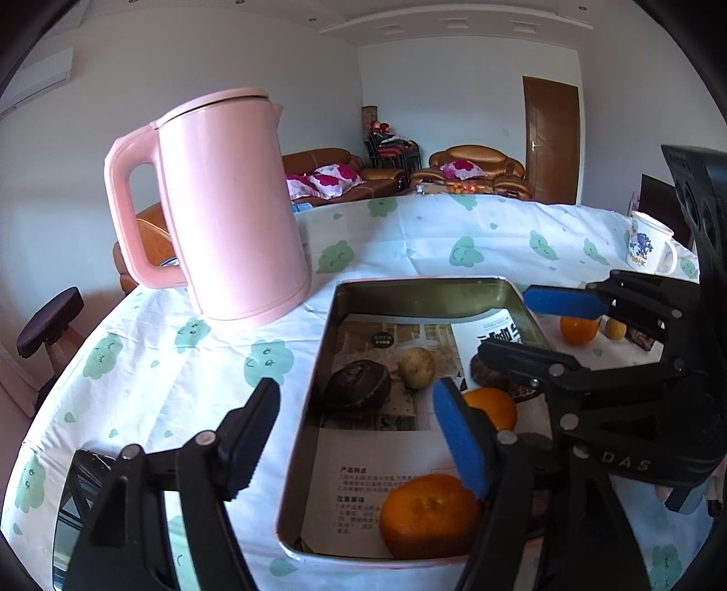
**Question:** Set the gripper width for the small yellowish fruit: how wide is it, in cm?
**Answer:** around 2.6cm

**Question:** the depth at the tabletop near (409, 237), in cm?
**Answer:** around 36.5cm

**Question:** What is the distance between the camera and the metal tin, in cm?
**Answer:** around 22.9cm

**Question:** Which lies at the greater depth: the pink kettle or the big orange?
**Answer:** the pink kettle

